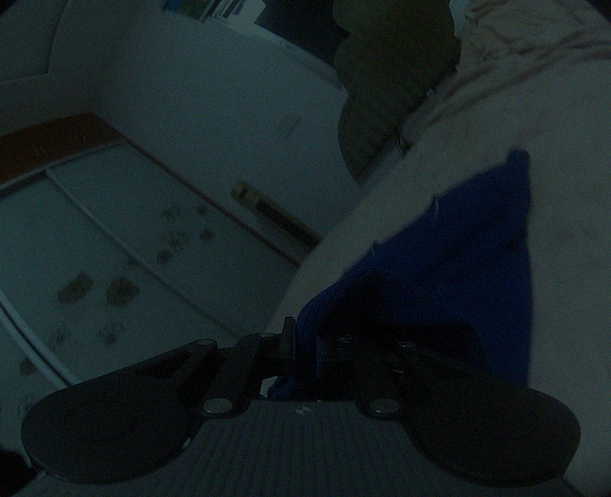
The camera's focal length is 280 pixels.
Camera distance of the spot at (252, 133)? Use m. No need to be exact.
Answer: 1.7
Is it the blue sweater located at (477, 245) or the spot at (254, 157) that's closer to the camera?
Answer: blue sweater located at (477, 245)
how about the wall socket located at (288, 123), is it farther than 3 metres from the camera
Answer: No
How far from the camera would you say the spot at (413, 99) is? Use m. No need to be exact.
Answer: 1.3
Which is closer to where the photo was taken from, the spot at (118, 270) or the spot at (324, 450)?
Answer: spot at (324, 450)
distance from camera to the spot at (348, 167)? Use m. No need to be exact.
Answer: 1.6
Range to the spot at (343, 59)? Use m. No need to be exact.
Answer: 1.3
